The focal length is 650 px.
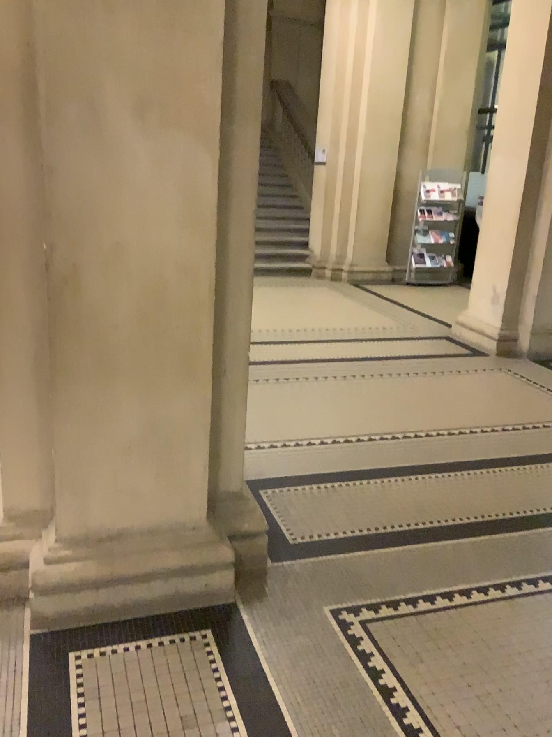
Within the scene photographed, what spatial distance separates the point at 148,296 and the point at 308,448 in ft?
6.43

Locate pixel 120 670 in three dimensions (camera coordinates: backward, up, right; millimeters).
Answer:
(-2106, -957, -495)

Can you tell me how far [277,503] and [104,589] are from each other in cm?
109

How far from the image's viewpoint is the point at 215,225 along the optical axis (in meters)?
2.29

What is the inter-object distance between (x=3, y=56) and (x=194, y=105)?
590 millimetres

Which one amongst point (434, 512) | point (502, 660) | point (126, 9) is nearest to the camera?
point (126, 9)

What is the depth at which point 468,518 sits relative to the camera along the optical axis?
3181 mm

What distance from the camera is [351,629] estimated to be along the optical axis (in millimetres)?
2366

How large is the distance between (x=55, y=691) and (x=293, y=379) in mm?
3209

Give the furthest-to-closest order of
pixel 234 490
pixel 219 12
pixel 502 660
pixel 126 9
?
pixel 234 490 → pixel 502 660 → pixel 219 12 → pixel 126 9

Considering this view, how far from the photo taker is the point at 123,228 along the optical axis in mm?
2054

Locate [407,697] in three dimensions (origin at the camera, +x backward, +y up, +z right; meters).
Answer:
(-2.08, -1.03, 0.41)

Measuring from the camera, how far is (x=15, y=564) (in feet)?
7.82

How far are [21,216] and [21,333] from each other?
39cm

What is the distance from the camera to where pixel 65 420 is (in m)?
2.20

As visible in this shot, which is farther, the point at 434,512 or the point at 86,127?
the point at 434,512

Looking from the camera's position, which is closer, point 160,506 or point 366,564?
point 160,506

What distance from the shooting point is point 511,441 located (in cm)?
410

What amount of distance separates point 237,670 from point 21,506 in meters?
0.97

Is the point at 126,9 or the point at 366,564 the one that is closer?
the point at 126,9

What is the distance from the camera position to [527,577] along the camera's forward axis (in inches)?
108

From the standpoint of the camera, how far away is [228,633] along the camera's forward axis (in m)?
2.30

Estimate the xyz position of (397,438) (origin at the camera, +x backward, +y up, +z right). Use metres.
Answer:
(-4.07, -0.43, 0.75)
